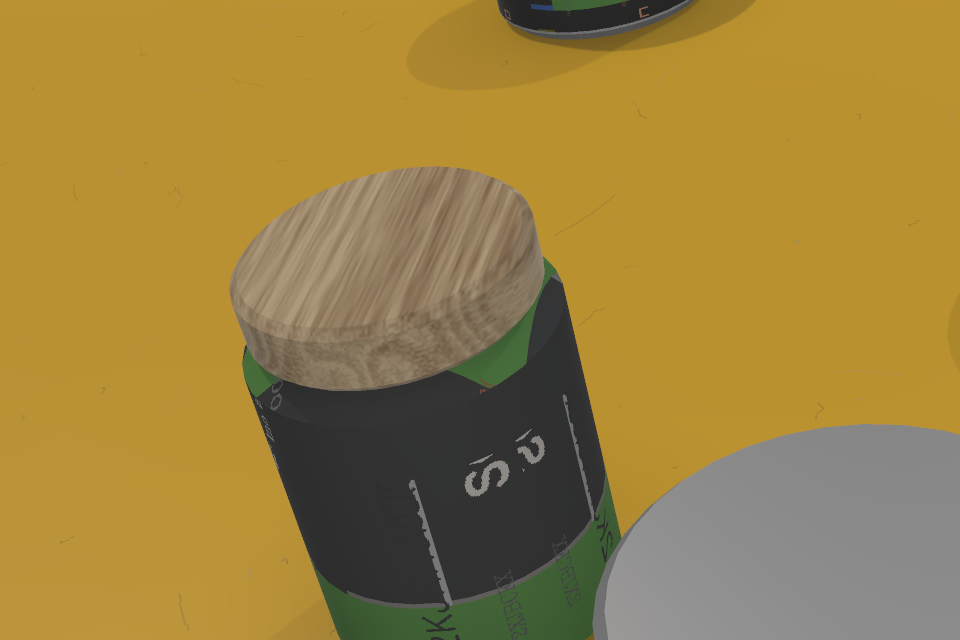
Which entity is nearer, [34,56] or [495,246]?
[495,246]

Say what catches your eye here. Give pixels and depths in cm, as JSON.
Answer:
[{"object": "jar", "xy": [428, 409], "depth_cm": 32.5}]

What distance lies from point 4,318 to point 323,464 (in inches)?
9.98

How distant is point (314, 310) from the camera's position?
326 mm

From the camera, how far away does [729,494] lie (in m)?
0.243

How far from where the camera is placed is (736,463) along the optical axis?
0.813 feet

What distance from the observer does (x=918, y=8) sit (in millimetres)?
596

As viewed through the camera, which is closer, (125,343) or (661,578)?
(661,578)

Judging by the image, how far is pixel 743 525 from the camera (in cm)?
23.7

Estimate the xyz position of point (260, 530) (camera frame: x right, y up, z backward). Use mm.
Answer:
(-56, -53, -435)

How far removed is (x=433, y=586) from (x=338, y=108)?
1.038 feet

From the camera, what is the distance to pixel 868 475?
0.786 feet

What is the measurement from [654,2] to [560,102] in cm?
6.0

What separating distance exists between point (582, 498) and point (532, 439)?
25 millimetres

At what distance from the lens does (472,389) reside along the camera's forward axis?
32.7 centimetres

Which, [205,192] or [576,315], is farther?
[205,192]

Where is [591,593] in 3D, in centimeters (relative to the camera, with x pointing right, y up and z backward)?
(2.4, -5.8, -36.7)

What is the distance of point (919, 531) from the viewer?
0.228 meters
